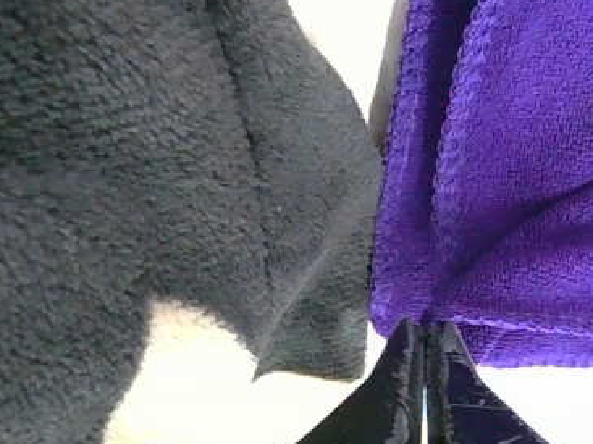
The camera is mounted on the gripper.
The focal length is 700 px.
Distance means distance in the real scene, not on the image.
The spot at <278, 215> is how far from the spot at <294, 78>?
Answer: Approx. 2 centimetres.
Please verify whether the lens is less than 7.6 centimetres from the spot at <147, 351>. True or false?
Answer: False.
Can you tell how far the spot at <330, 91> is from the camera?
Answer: Approx. 13 centimetres.
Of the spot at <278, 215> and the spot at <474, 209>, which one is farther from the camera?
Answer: The spot at <474, 209>.
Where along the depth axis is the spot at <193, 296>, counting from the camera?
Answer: Approx. 11 centimetres.
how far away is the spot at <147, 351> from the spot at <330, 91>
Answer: Approx. 6 centimetres.
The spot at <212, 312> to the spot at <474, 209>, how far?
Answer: Approx. 8 centimetres.
